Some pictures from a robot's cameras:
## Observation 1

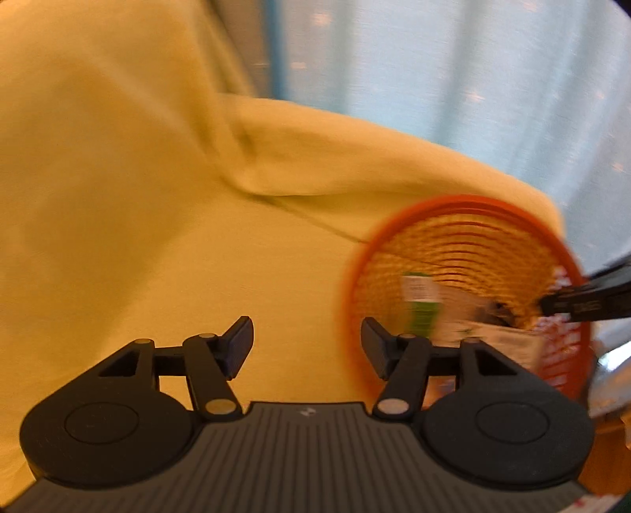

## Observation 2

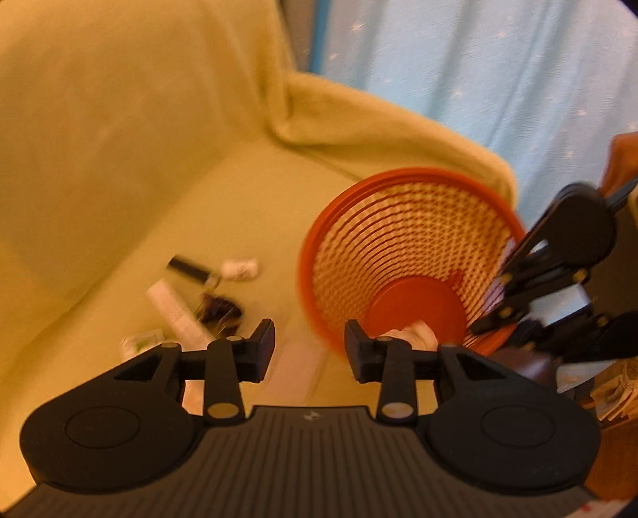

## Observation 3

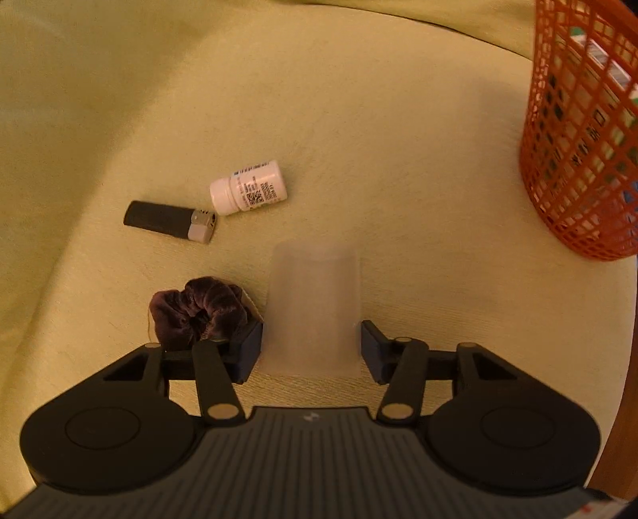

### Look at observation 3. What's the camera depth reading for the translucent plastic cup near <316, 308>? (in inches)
approximately 5.8in

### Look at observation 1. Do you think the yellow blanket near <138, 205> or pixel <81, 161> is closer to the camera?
pixel <81, 161>

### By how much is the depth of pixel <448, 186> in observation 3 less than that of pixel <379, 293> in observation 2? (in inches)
7.8in

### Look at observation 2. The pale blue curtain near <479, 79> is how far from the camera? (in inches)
approximately 18.1in

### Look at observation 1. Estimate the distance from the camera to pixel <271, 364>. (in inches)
approximately 12.3in

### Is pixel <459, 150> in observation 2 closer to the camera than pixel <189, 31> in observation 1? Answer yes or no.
no

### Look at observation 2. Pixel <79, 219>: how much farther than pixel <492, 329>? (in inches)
approximately 3.1in

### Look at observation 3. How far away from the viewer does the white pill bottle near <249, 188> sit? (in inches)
approximately 6.3in

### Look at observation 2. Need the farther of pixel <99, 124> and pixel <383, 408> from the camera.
pixel <99, 124>

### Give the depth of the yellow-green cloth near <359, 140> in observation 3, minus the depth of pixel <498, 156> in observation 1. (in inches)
-8.0in

